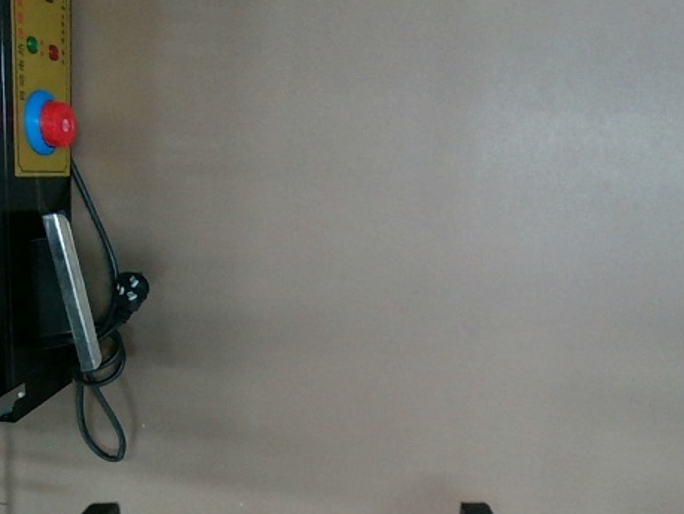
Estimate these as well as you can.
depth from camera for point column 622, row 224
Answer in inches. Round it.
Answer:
23 inches
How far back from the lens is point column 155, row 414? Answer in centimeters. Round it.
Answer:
64 centimeters
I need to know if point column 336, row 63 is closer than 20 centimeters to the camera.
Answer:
no
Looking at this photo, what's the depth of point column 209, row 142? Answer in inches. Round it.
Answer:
23 inches
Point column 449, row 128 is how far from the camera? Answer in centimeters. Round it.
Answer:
57 centimeters
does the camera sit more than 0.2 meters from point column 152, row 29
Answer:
yes
